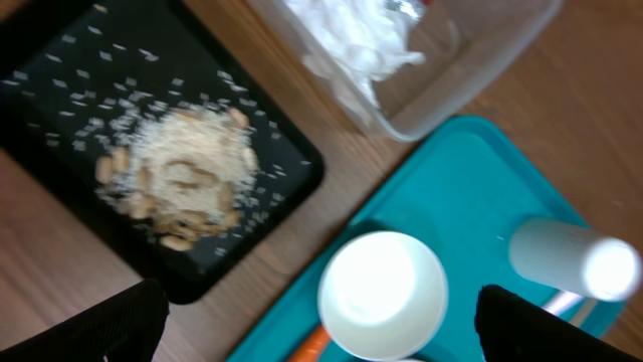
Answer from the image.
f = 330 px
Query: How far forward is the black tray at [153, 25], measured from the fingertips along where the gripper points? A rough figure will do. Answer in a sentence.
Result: Moving straight along its axis, the tool tip reaches the level of the black tray at [153, 25] after 10 inches.
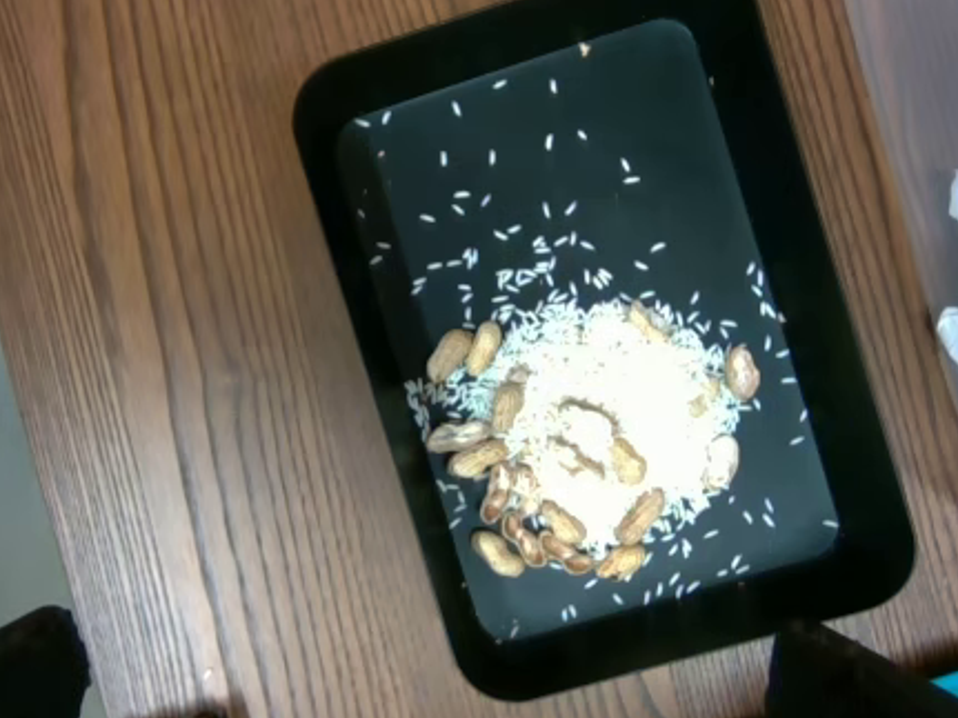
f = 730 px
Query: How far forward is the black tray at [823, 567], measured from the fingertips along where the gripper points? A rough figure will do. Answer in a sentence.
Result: Moving straight along its axis, the tool tip reaches the level of the black tray at [823, 567] after 7 inches.
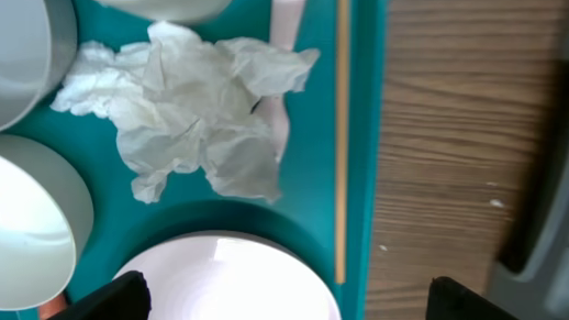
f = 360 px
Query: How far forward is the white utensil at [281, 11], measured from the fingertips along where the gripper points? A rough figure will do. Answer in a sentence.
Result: Moving straight along its axis, the tool tip reaches the level of the white utensil at [281, 11] after 6 inches.
